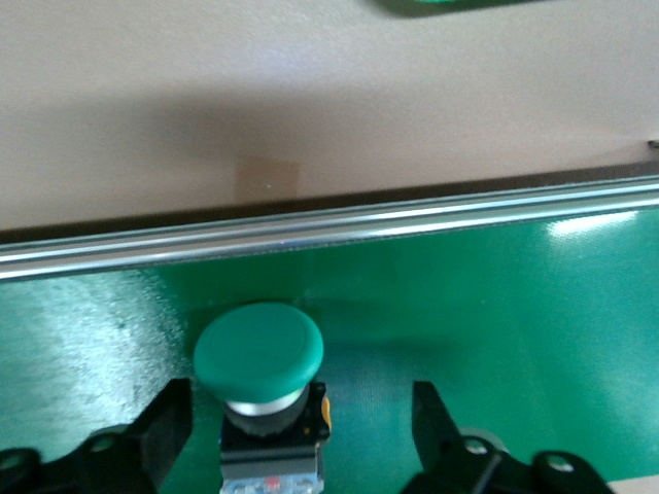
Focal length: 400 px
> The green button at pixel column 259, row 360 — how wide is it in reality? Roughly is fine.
Around 4 cm across.
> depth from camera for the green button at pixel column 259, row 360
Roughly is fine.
I'd estimate 12 cm.
